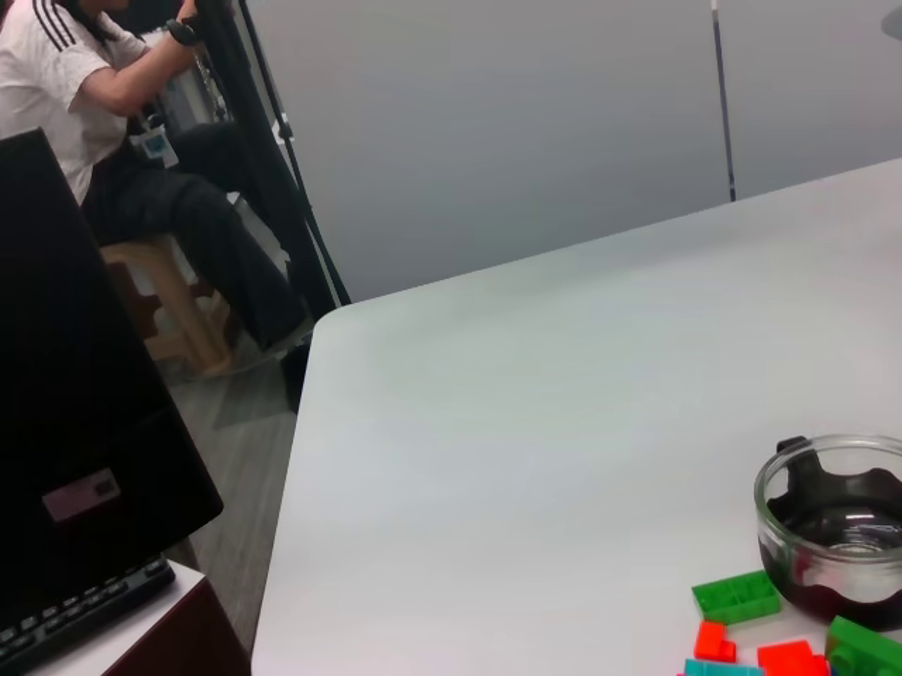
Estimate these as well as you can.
the green block at pixel (737, 599) end-to-end length - 3.1 centimetres
